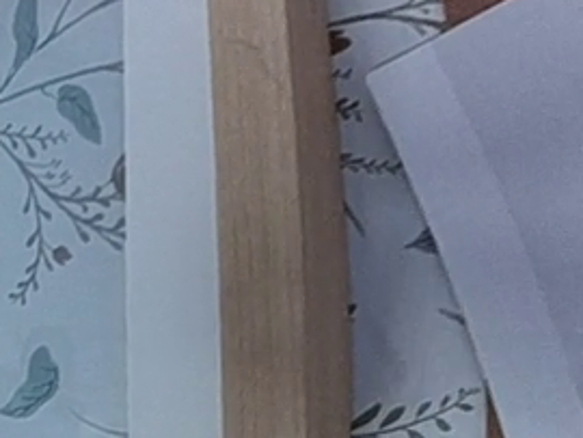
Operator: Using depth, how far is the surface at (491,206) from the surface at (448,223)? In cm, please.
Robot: Approximately 1.0 cm.
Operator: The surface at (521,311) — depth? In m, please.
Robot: Depth: 0.141 m.
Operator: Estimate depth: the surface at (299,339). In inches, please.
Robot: Somewhere near 5.3 in.
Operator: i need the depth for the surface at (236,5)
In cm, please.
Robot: About 14.9 cm.
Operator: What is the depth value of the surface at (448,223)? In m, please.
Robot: 0.149 m from the camera.
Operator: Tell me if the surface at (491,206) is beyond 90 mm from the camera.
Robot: yes
